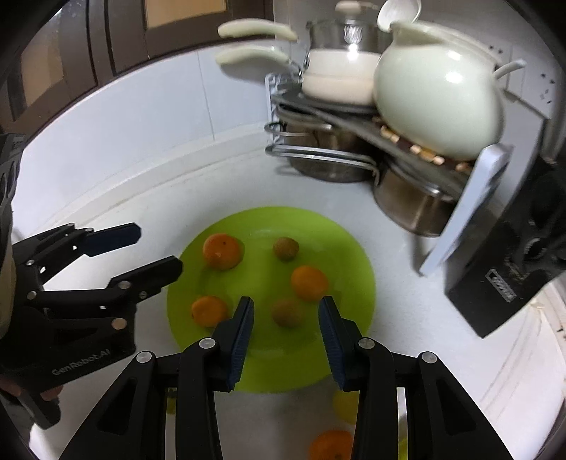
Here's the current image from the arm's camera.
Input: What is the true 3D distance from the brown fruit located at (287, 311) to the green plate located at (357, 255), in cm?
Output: about 10 centimetres
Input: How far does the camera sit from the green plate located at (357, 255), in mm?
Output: about 231 millimetres
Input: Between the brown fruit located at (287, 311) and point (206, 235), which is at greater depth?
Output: point (206, 235)
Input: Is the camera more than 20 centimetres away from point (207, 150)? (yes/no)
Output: yes
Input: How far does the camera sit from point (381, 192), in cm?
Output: about 29 centimetres
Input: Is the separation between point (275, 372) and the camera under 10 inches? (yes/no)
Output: yes
